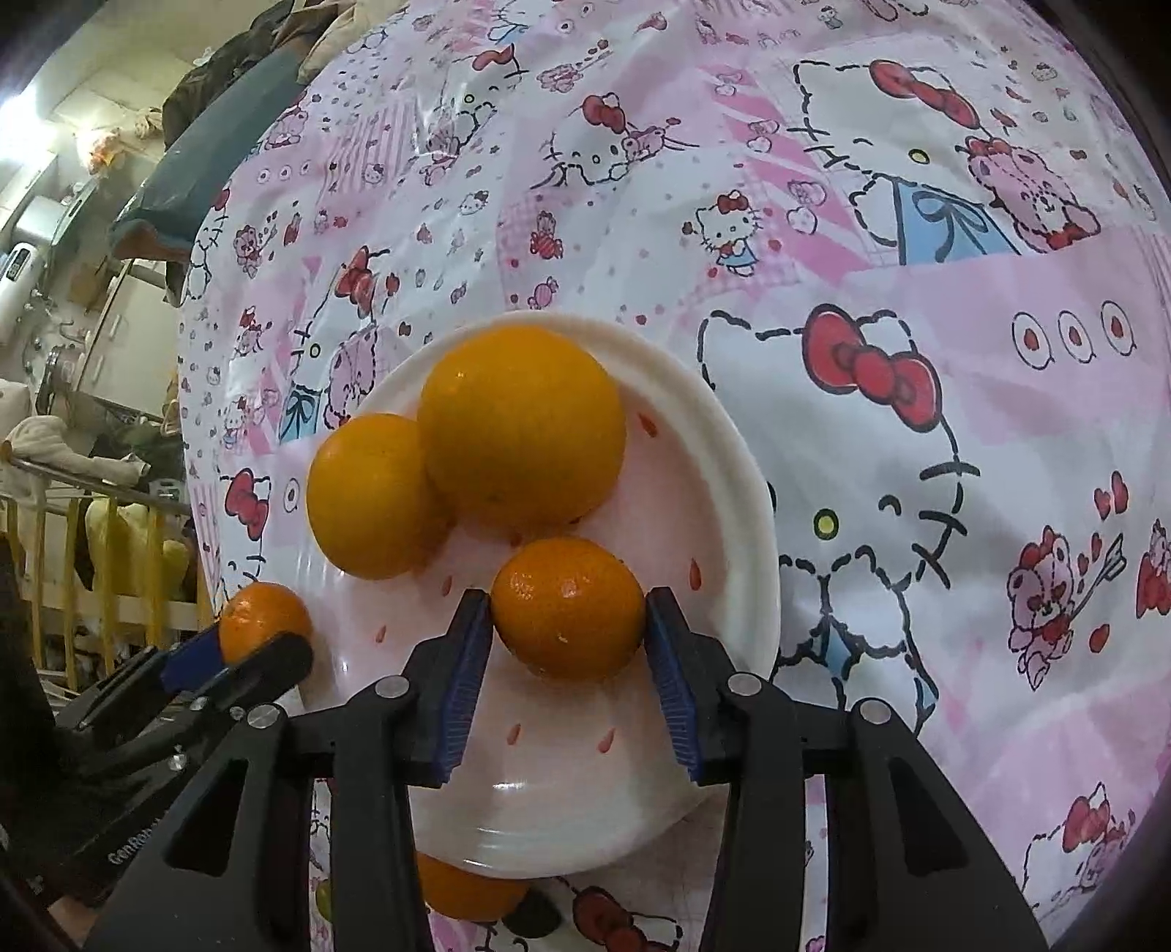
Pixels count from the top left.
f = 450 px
width of the orange at (522, 421) (m)?
Answer:
I'd put it at 0.059 m.
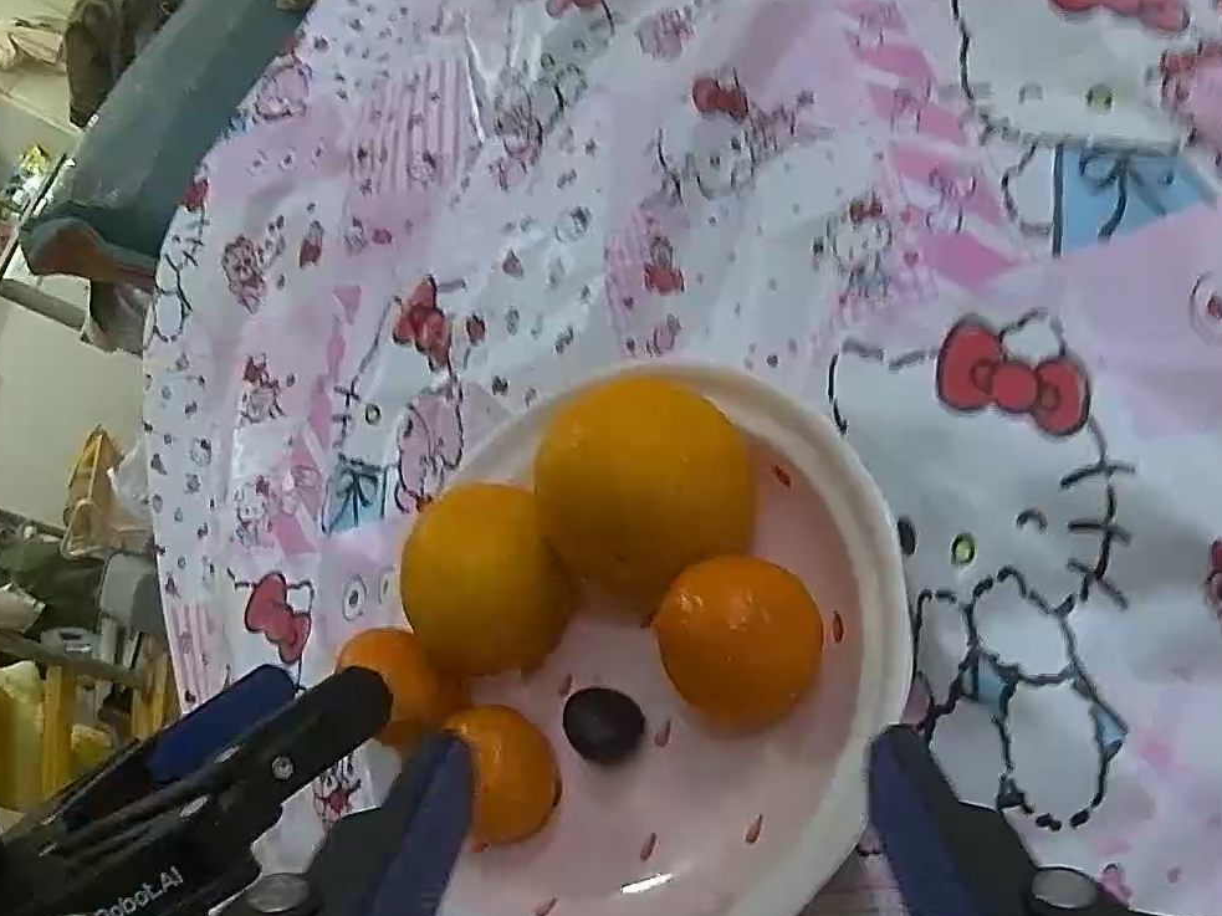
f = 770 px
width of the small dark round fruit at (599, 720) (m)?
Answer:
I'd put it at 0.026 m.
